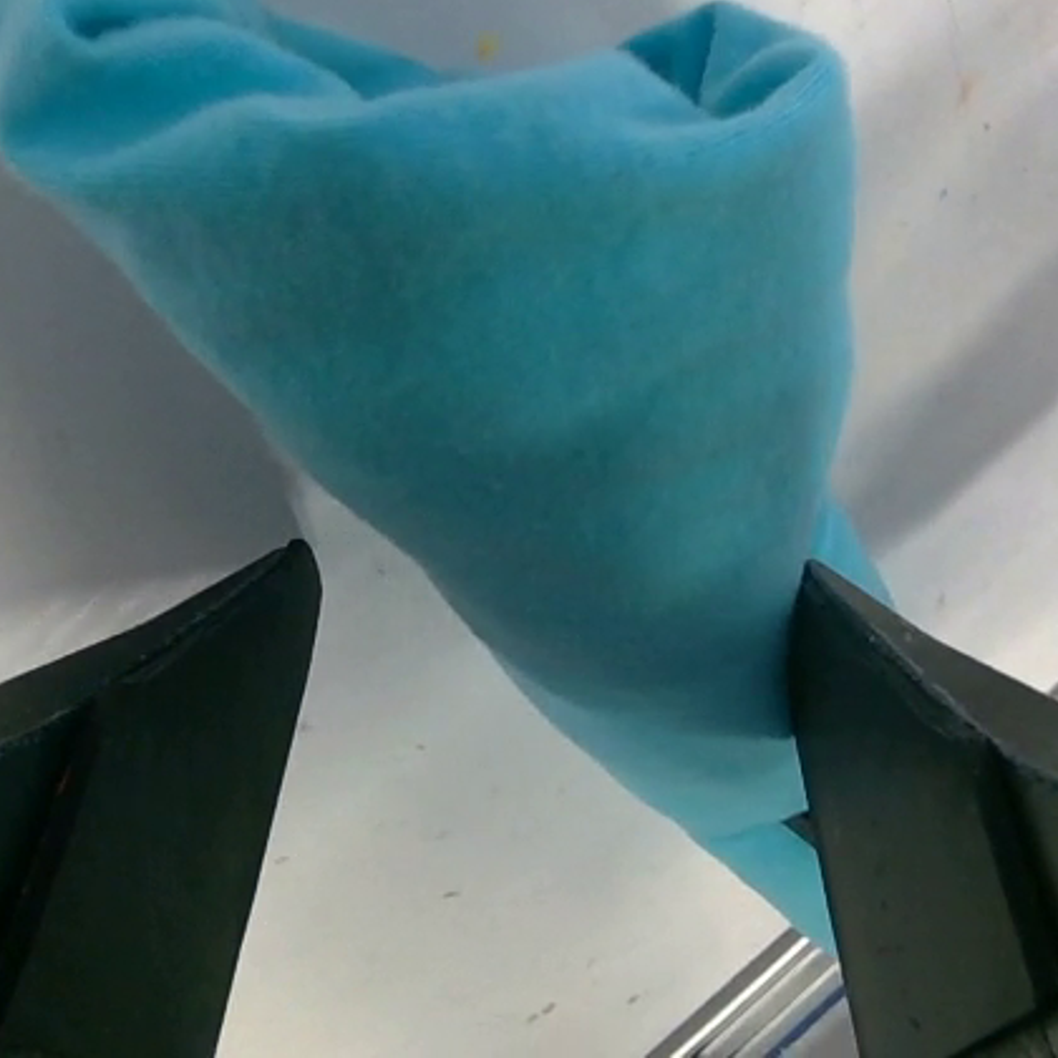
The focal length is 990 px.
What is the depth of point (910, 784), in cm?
9.2
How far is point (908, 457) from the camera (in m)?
0.225
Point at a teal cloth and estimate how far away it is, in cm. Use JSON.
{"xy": [530, 308], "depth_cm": 9.3}
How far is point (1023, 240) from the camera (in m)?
0.203
